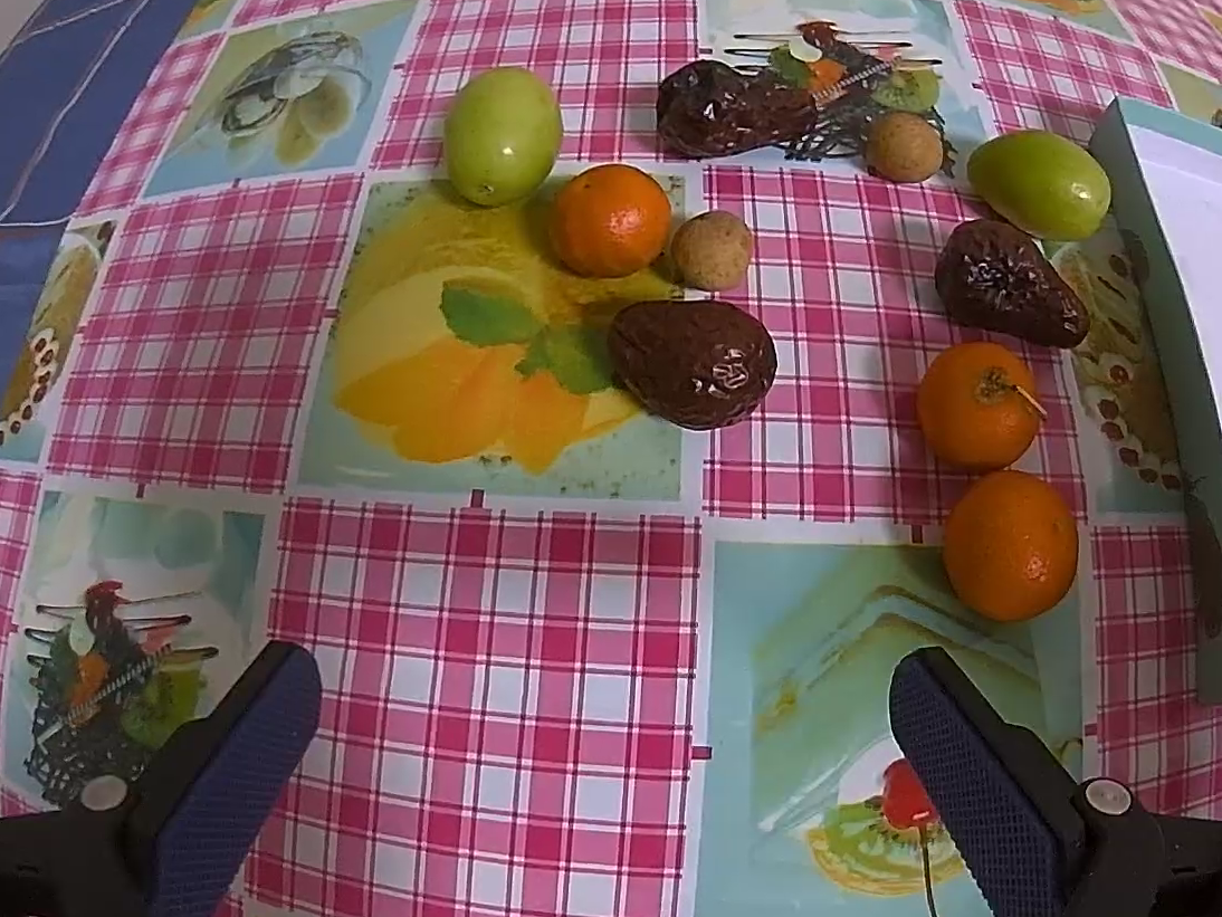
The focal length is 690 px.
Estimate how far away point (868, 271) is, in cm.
20.6
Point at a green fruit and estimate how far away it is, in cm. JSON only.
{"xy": [504, 125], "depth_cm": 19.5}
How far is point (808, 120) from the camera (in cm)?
21.2
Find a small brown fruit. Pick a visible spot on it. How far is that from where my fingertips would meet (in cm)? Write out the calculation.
Where the fingertips would meet: at (597, 624), depth ≈ 13.1 cm
Small brown fruit: at (714, 246), depth ≈ 19.0 cm
Ahead = object depth - fingertip depth = 19.0 - 13.1 = 5.9 cm
Right of the fingertips ≈ 3.3 cm
Down from the fingertips ≈ -9.2 cm
Total distance = √(ahead² + right² + down²) = √(5.9² + 3.3² + (-9.2)²) = 11.4 cm
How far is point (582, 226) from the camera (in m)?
0.190
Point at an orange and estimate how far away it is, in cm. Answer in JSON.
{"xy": [1012, 534], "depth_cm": 14.5}
